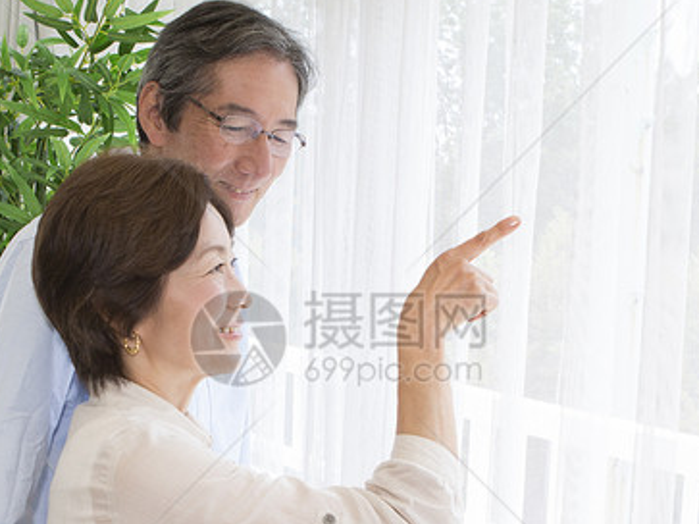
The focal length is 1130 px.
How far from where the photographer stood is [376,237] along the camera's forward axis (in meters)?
1.92

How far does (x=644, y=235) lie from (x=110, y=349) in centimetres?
73

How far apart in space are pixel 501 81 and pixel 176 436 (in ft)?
2.98

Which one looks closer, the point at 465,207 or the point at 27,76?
the point at 465,207

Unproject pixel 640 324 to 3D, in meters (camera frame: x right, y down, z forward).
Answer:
(0.37, 0.08, 1.43)

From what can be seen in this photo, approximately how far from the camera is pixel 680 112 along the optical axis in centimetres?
138

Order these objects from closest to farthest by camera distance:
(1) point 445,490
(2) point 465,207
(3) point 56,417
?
(1) point 445,490
(3) point 56,417
(2) point 465,207

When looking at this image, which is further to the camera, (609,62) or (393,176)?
(393,176)

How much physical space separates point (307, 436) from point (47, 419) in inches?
35.7

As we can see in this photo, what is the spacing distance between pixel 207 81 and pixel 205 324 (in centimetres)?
37

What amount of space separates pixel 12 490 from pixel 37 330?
0.17 metres

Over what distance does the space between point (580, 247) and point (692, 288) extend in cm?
18

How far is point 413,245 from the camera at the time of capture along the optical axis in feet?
6.06

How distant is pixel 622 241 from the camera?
1465mm

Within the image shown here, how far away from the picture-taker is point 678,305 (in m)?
1.37

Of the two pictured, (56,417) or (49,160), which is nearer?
(56,417)

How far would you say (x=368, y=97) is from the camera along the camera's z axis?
1957 mm

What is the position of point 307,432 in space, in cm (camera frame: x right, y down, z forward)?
(-8, 31, 206)

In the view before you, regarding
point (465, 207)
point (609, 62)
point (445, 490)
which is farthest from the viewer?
point (465, 207)

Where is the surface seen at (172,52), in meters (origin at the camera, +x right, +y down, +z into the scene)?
(-0.21, -0.24, 1.33)

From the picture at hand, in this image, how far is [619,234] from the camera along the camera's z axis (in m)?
1.47

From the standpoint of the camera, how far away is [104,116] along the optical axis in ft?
6.46

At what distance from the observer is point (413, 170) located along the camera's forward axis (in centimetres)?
184
